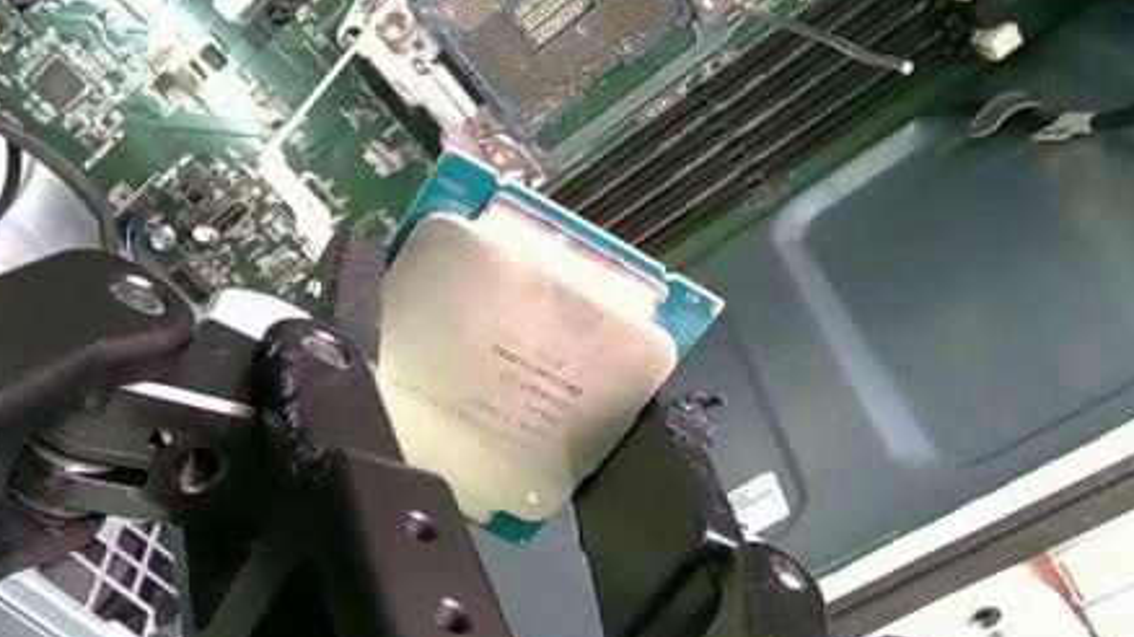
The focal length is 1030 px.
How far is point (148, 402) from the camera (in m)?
0.104
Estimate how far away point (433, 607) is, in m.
0.078
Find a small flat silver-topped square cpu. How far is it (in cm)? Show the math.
Position in the image: (539, 356)
Edges: (384, 282), (628, 429)
Size in the image = √((628 - 384)² + (429 - 282)²) = 285 px
Actual size ≈ 4.2 cm
Distance = focal length × actual size / size in the image = 1030 × 4.2 / 285 = 15.2 cm
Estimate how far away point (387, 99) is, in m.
0.294
